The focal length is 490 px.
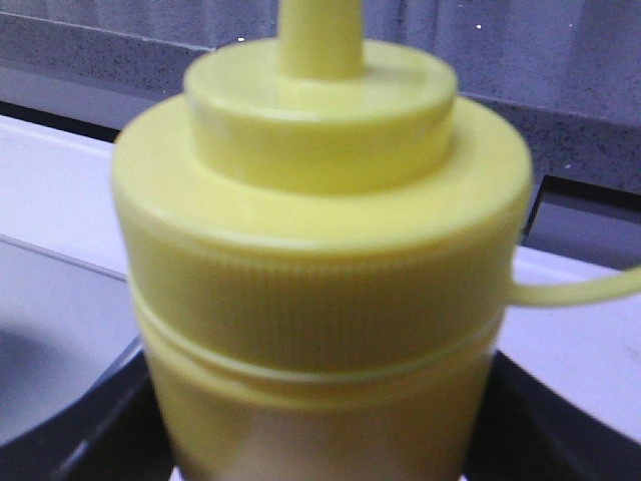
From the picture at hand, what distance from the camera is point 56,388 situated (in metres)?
0.19

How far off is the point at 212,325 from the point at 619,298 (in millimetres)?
289

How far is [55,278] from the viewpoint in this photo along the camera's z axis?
0.767 ft

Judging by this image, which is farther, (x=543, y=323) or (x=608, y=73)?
(x=608, y=73)

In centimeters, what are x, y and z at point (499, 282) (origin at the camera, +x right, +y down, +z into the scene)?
(2.7, 0.8, 7.4)

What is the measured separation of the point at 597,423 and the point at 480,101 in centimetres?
24.3

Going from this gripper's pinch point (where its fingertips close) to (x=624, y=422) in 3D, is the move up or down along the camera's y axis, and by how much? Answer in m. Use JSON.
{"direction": "down", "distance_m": 0.055}

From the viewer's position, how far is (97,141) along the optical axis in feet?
1.40

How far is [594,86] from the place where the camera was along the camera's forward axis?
12.01 inches

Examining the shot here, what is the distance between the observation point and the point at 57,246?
312mm

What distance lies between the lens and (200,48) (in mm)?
339

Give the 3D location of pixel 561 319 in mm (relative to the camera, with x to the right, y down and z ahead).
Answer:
(135, 50, 275)

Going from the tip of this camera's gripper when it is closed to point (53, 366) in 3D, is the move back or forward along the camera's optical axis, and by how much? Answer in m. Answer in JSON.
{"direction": "forward", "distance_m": 0.077}

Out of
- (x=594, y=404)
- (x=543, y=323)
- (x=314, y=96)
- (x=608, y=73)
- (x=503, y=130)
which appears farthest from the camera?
(x=608, y=73)

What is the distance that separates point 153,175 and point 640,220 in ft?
1.04

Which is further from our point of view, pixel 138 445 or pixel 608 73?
pixel 608 73

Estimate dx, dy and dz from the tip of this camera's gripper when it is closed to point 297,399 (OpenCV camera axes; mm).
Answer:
(-6, -10, -53)

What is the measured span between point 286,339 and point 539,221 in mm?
304

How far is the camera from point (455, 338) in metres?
0.07

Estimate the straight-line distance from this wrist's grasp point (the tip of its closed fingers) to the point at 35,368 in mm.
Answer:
137

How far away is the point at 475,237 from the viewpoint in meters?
0.06

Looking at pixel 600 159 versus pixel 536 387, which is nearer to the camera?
pixel 536 387

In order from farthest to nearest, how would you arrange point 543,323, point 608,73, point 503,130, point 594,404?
point 608,73, point 543,323, point 594,404, point 503,130

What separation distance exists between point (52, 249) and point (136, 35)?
162mm

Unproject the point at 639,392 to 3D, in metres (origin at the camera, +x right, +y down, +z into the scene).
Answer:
(0.153, 0.078, 0.237)

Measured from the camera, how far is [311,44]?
6.5cm

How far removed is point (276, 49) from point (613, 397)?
24.0 centimetres
